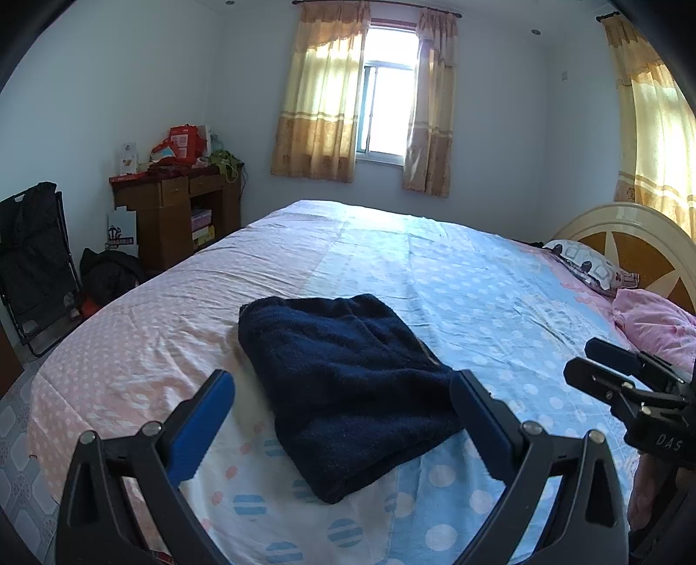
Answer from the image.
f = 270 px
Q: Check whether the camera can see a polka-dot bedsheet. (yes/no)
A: yes
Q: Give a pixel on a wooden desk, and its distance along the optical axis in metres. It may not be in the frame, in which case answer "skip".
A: (174,208), 1.5 m
